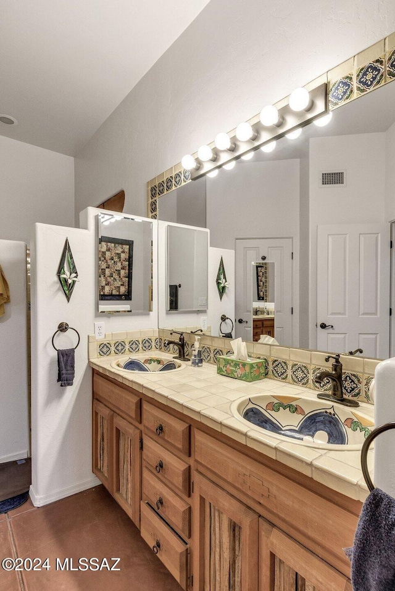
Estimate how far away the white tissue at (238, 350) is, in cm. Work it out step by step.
Edges: (238, 337), (244, 361)
Actual span: about 12.4 cm
Apparent span = sqrt((244 - 238)^2 + (361 - 337)^2) = 25 px
Focal length: about 320 px
Depth = focal length * actual span / apparent span = 320 * 12.4 / 25 = 158.7 cm
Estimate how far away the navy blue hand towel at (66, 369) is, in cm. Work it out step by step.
Edges: (65, 348), (65, 387)
Actual span: about 23.5 cm
Apparent span = 387 - 348 = 39 px
Depth = focal length * actual span / apparent span = 320 * 23.5 / 39 = 192.8 cm
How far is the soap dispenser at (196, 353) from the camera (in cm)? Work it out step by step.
Edges: (197, 336), (197, 366)
Actual span: about 18.0 cm
Apparent span = 366 - 336 = 30 px
Depth = focal length * actual span / apparent span = 320 * 18.0 / 30 = 192.0 cm
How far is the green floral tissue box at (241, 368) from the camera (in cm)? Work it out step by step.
Edges: (216, 367), (266, 371)
Actual span: about 24.4 cm
Apparent span = sqrt((266 - 216)^2 + (371 - 367)^2) = 50 px
Depth = focal length * actual span / apparent span = 320 * 24.4 / 50 = 156.2 cm
